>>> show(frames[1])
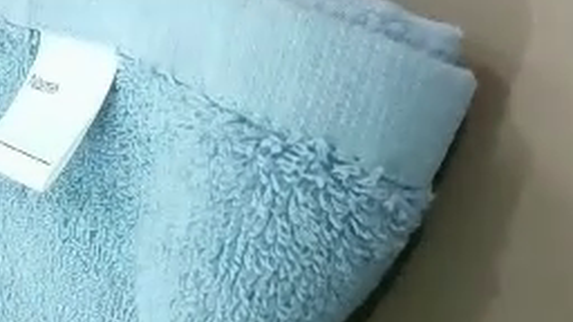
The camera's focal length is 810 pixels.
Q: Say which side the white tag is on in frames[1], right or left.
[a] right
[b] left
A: b
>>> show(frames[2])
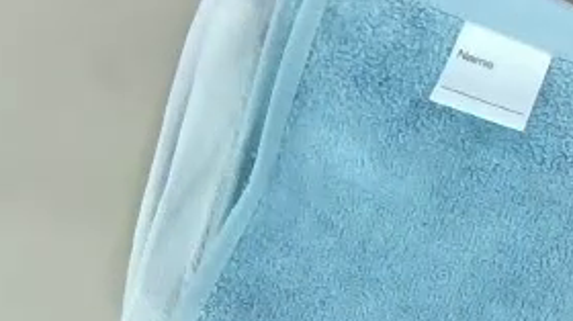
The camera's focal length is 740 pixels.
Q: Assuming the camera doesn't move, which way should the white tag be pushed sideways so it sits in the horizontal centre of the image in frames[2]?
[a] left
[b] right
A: a
